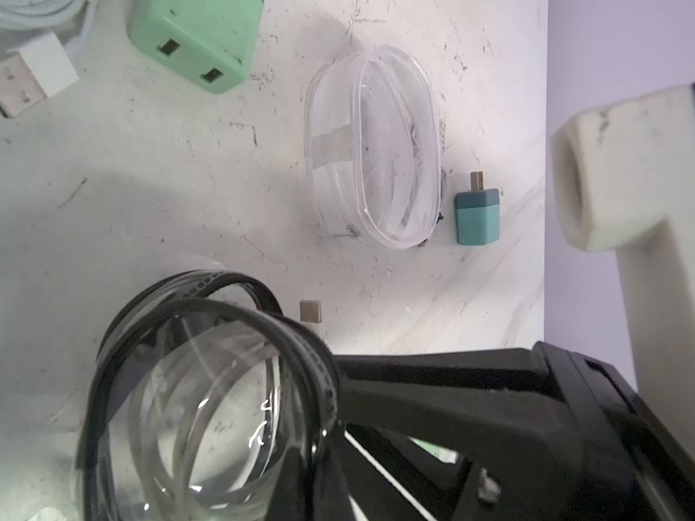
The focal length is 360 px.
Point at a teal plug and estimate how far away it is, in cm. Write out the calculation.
Pixel: (478, 202)
Edge pixels: (455, 208), (499, 208)
Size in the image = 499 - 455 = 44 px
Physical size ≈ 3.9 cm
Depth = focal length · physical size / size in the image = 360 · 3.9 / 44 = 31.9 cm
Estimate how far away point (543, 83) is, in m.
0.55
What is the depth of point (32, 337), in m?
0.12
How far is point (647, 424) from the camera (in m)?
0.10
